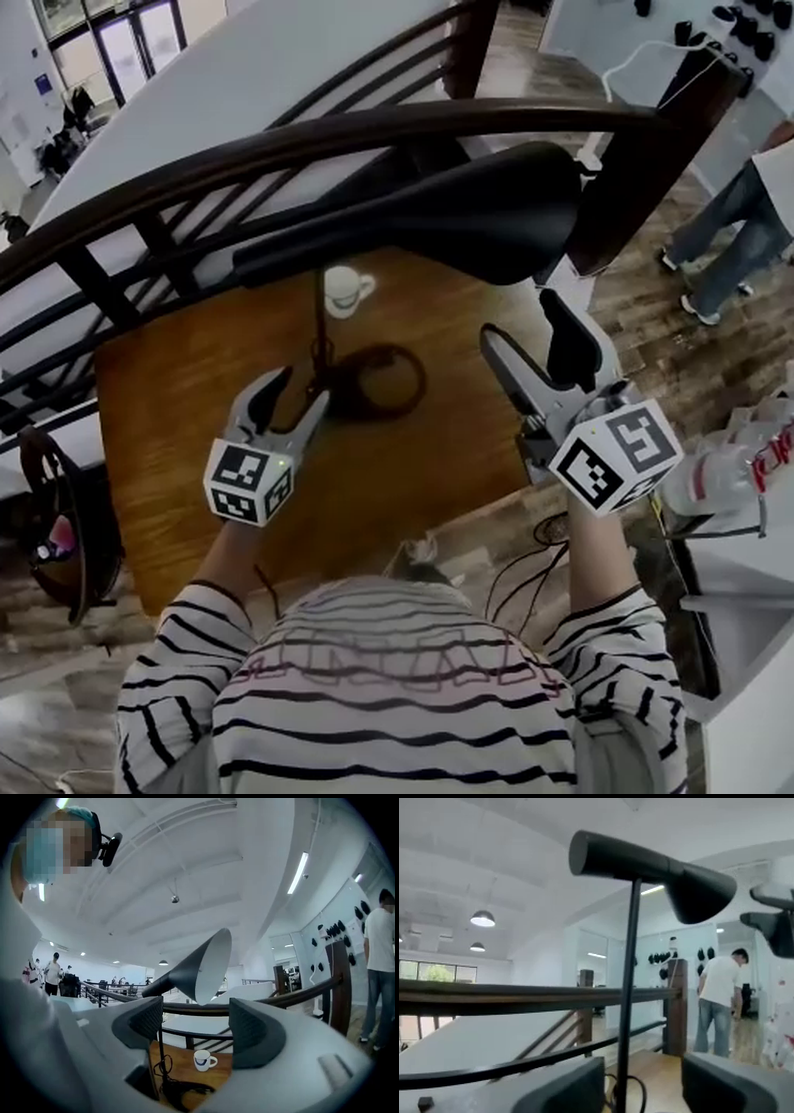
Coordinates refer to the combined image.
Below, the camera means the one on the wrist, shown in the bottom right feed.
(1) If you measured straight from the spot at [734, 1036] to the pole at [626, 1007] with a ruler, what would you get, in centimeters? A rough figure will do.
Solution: 411 centimeters.
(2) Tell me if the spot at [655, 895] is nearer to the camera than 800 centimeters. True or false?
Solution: True.
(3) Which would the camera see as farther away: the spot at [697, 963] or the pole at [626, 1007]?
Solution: The spot at [697, 963].
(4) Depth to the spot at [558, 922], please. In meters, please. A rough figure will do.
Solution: 3.11 meters.
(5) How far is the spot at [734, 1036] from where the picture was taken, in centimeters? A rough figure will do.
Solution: 244 centimeters.
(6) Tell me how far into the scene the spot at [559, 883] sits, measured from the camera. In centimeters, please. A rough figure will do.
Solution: 339 centimeters.
